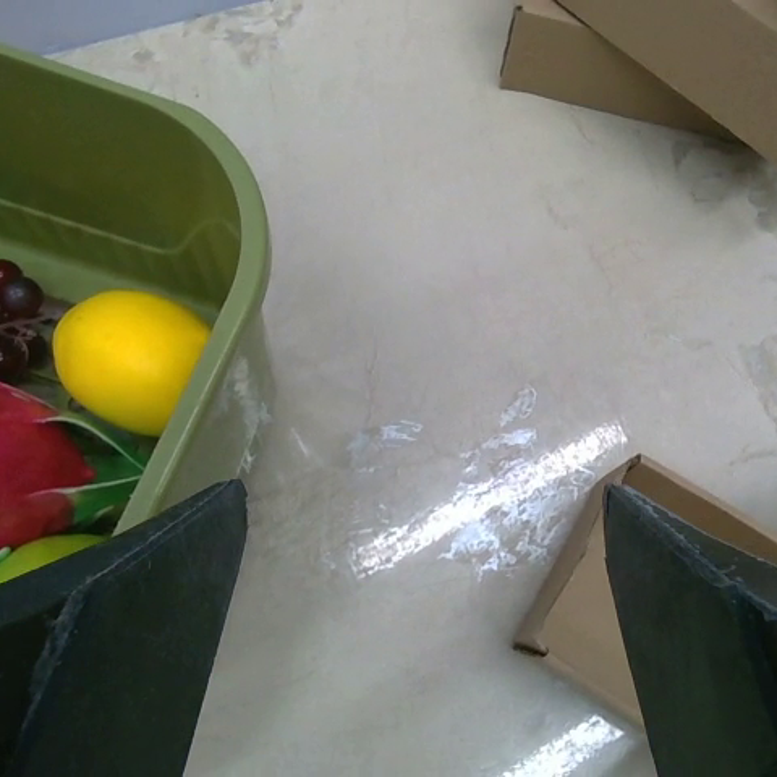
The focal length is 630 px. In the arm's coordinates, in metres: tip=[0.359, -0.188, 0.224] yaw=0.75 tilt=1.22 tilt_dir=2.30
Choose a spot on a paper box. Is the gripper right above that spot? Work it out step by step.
Paper box: at (740, 57)
Where the gripper would land: (403, 582)
Gap right in the image ≈ 0.186 m
Gap up in the image ≈ 0.290 m
Image right, in the arm's axes = (cos(yaw), sin(yaw)) = (cos(0.75), sin(0.75)) = (0.732, 0.682)
Image up, in the arm's axes = (-sin(yaw), cos(yaw)) = (-0.682, 0.732)
Move = gap right × image right + gap up × image up = 0.186 × (0.732, 0.682) + 0.290 × (-0.682, 0.732) = (-0.062, 0.339) m
New position = tip + move = (0.359, -0.188) + (-0.062, 0.339) = (0.297, 0.151) m
Distance to move = √((-0.062)² + 0.339²) = 0.345 m
Lined up (within 0.02 m)? 0.345 ≥ 0.02, so no
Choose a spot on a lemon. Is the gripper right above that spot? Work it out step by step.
Lemon: at (128, 347)
Where the gripper would land: (403, 582)
Gap right in the image ≈ -0.130 m
Gap up in the image ≈ 0.092 m
Image right, in the arm's axes = (cos(yaw), sin(yaw)) = (cos(0.75), sin(0.75)) = (0.732, 0.682)
Image up, in the arm's axes = (-sin(yaw), cos(yaw)) = (-0.682, 0.732)
Move = gap right × image right + gap up × image up = -0.130 × (0.732, 0.682) + 0.092 × (-0.682, 0.732) = (-0.158, -0.021) m
New position = tip + move = (0.359, -0.188) + (-0.158, -0.021) = (0.201, -0.209) m
Distance to move = √((-0.158)² + (-0.021)²) = 0.159 m
Lined up (within 0.02 m)? 0.159 ≥ 0.02, so no
